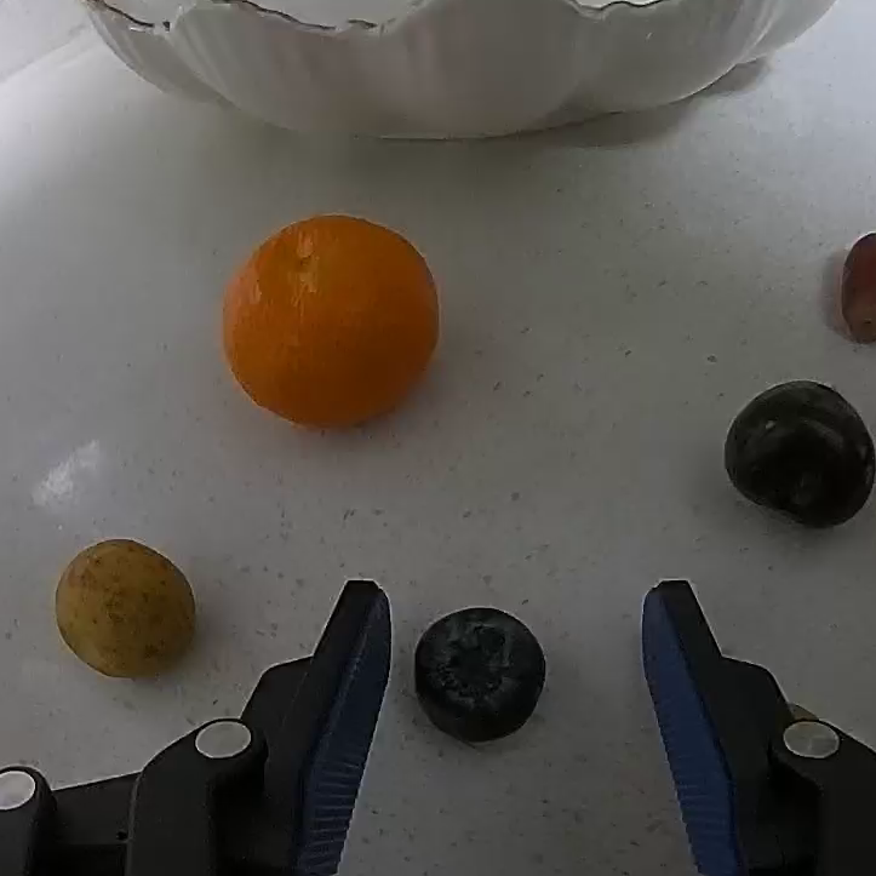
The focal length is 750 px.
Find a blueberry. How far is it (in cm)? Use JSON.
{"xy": [479, 673], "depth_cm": 11.3}
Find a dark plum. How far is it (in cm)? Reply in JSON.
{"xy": [800, 454], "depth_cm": 12.6}
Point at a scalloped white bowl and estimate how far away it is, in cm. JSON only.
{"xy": [476, 43], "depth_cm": 14.7}
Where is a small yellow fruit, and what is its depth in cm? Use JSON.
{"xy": [125, 608], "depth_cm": 11.2}
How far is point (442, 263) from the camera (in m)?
0.185
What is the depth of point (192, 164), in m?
0.222
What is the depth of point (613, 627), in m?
0.129
